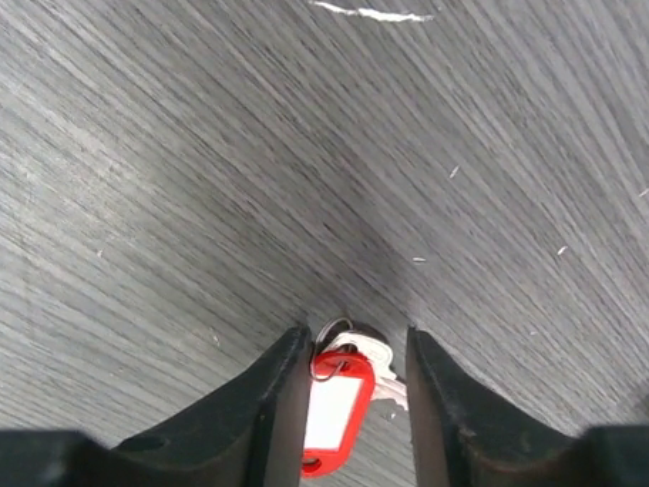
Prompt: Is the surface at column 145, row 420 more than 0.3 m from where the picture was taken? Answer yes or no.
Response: No.

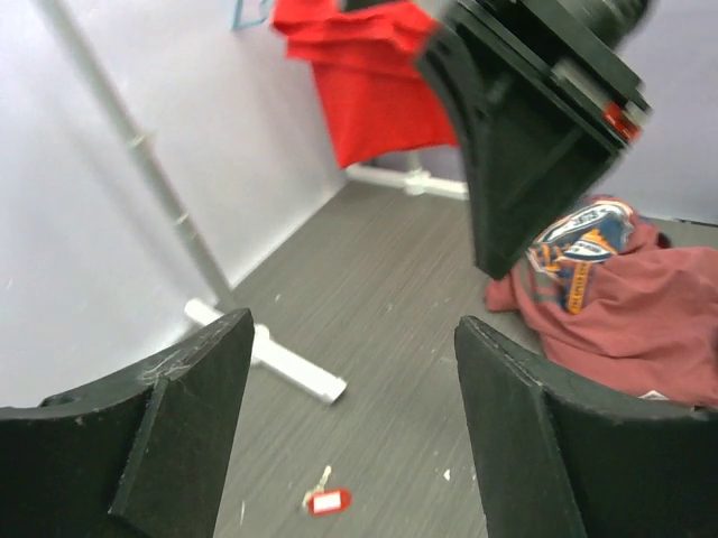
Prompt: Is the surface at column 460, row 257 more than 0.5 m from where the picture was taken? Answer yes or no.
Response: Yes.

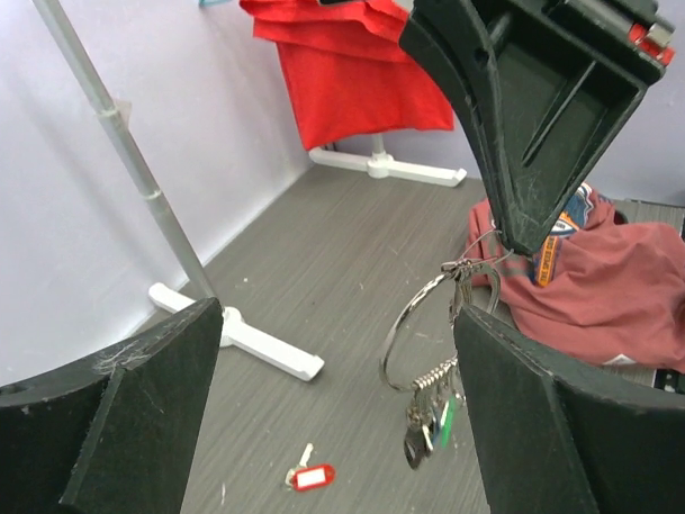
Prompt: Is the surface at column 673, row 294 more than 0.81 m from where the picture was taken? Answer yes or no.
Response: No.

